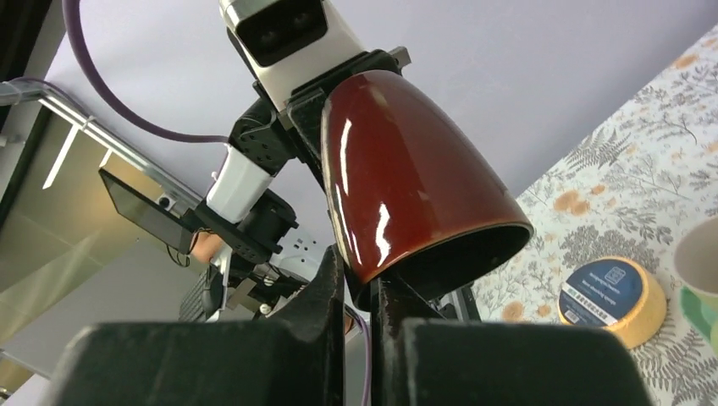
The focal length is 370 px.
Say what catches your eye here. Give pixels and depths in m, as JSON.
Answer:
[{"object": "mug", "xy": [398, 169], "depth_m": 0.115}]

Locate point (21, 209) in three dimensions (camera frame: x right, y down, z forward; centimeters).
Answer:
(-208.4, 1.3, 221.5)

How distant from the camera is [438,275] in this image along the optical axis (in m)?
0.160

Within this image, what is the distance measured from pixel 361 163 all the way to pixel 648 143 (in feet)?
2.052

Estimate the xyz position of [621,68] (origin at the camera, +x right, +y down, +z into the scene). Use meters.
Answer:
(0.497, -0.265, 0.694)

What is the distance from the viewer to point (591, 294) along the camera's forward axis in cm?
42.7

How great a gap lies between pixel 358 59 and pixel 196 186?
2.532ft

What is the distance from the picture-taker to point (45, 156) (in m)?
2.032

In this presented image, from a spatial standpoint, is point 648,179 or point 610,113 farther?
point 610,113

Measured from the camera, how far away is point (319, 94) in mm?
183

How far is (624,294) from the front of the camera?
1.293 feet

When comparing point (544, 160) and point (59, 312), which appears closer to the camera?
point (544, 160)

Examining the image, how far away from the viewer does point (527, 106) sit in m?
0.740

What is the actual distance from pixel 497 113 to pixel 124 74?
0.788 m

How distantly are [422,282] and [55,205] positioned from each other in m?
2.764

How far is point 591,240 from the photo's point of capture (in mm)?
529

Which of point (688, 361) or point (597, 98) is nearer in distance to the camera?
point (688, 361)

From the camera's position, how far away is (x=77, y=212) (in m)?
2.198
